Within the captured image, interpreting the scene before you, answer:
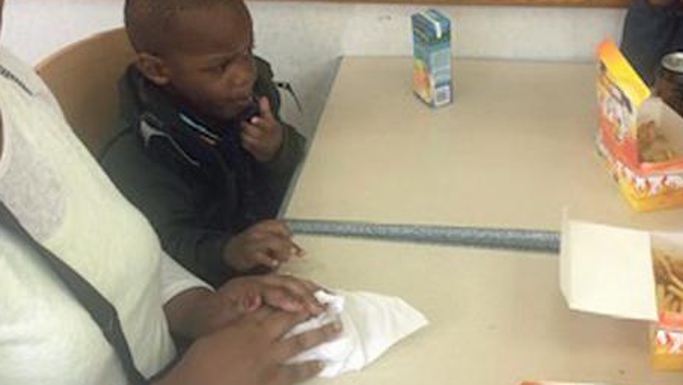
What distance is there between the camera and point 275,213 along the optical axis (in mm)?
1967

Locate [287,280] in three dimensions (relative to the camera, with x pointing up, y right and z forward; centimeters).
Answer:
(-11, -7, 138)

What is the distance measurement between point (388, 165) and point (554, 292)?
16.7 inches

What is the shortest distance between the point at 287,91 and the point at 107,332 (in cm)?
110

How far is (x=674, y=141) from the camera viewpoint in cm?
159

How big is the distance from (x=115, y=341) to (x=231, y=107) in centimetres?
65

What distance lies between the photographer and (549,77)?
6.50ft

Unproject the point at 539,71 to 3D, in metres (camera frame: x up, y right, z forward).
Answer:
(0.24, 0.39, 2.02)

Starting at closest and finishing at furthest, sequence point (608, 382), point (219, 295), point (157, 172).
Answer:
point (608, 382) < point (219, 295) < point (157, 172)

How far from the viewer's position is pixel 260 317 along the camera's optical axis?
1311 millimetres

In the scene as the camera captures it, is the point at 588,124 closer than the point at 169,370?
No

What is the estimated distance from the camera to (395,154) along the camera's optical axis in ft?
5.66

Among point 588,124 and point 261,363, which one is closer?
point 261,363

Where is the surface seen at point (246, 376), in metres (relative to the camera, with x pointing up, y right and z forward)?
(-0.22, -0.11, 1.24)

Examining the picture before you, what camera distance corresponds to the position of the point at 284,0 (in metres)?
2.14

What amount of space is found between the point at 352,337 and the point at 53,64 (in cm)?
74

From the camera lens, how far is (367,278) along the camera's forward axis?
144cm

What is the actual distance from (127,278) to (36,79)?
34 cm

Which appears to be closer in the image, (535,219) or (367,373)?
(367,373)

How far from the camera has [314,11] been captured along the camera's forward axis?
2.15 meters

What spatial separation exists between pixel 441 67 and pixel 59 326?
90cm

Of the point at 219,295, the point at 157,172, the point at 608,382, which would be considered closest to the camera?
the point at 608,382

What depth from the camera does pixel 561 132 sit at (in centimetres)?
176
